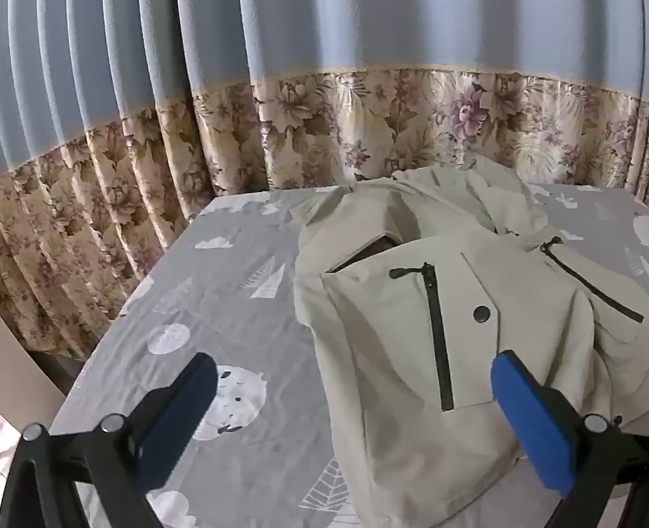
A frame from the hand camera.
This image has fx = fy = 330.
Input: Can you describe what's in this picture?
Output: Two gripper fingers reach toward a pale jacket with dark zippers lying on a grey patterned sheet, with a blue and floral curtain behind it.
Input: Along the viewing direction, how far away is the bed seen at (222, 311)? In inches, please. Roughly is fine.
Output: 17 inches
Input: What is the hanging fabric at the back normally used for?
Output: Covering a window or blocking light
